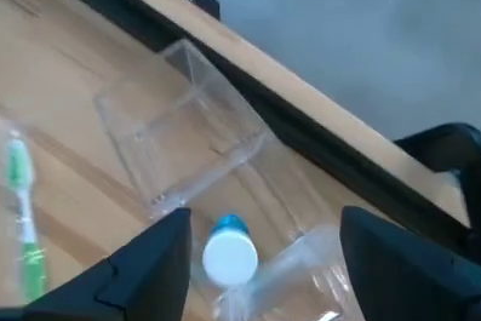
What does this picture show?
A robot gripper's dark fingers are above a wooden surface with clear plastic containers, a small item with a round white top and a blue part, and a green and white toothbrush.
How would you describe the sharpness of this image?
Blurry and low in detail.
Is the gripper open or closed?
The gripper is open.
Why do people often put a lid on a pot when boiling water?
A lid traps heat so the water boils faster.
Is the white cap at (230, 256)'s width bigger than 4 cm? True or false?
False
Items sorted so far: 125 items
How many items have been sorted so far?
So far, 125 items have been sorted.
